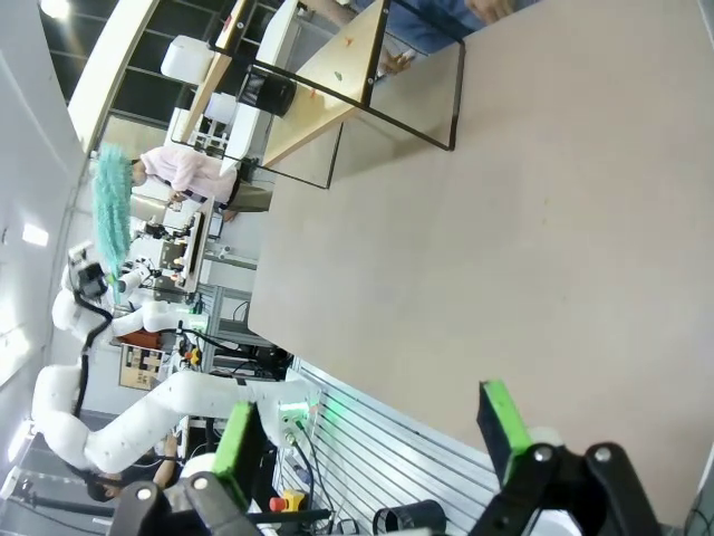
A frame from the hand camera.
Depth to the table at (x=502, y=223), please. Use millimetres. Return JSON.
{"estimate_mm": 450}
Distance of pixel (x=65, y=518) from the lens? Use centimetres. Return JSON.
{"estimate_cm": 227.1}
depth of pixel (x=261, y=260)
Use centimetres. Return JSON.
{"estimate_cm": 121.0}
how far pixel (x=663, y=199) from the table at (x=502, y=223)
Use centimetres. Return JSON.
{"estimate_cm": 19.7}
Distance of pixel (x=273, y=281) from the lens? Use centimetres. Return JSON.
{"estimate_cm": 107.3}
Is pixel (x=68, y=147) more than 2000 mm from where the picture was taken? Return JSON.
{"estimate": true}
